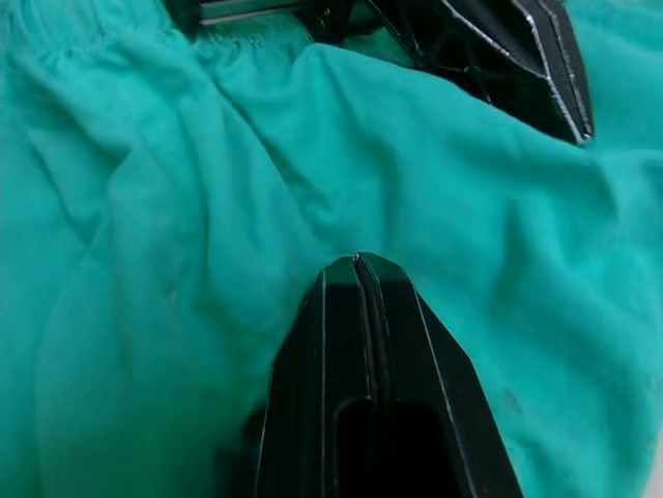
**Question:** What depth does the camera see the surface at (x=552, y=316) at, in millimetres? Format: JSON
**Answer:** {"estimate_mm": 85}

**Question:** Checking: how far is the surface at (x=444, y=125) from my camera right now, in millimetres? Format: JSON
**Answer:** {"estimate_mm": 99}

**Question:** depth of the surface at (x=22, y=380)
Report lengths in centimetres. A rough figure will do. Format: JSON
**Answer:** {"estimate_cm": 8}

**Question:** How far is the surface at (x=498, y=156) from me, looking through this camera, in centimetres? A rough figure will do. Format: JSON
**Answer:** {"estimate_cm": 10}

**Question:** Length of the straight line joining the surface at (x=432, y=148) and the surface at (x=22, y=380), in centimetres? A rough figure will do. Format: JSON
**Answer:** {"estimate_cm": 10}

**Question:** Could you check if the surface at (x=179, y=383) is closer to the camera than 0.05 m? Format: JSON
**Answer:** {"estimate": false}

